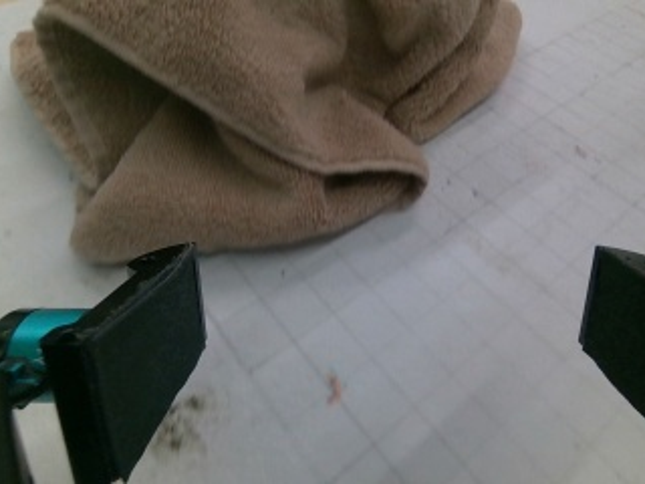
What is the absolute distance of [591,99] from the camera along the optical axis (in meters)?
0.263

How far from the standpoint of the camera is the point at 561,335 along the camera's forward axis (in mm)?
170

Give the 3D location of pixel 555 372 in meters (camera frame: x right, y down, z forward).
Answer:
(0.089, 0.050, 0.161)

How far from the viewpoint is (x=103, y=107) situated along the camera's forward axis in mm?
182

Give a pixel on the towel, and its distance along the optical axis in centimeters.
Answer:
(254, 111), 15.4 centimeters

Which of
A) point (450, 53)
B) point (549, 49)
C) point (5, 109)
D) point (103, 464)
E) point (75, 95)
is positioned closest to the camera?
point (103, 464)

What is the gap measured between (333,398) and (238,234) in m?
0.072

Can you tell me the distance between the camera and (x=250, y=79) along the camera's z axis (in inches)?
5.97

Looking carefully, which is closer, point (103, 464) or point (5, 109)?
point (103, 464)

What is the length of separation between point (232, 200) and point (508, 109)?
0.588ft

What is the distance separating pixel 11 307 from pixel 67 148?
0.253ft

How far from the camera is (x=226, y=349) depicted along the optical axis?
0.167 m

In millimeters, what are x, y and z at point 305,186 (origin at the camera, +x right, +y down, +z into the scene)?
(-7, -22, 173)

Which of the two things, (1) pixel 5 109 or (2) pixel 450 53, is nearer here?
(2) pixel 450 53

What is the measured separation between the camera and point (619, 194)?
0.216m

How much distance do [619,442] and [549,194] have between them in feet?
0.386

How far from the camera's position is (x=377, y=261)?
191 mm

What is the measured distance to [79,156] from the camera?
0.209 m
